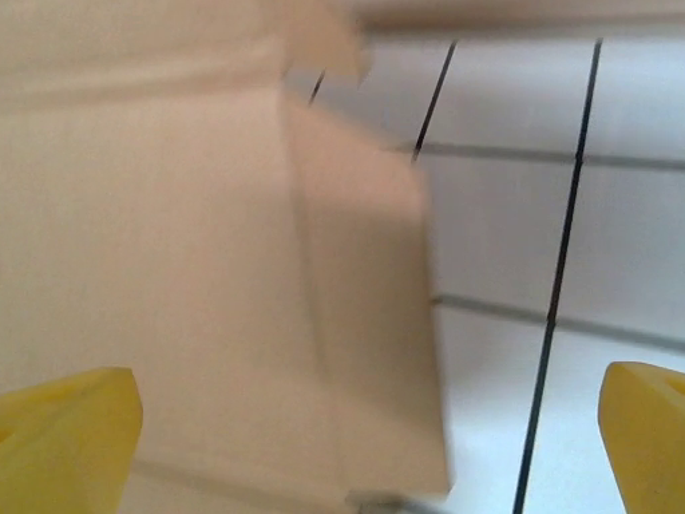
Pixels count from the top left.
The side offset from the fingertips to the brown corrugated paper box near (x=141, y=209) works out to 8.4 centimetres left.
Looking down the gripper's axis, the fingertips are behind the brown corrugated paper box by 10.8 centimetres.
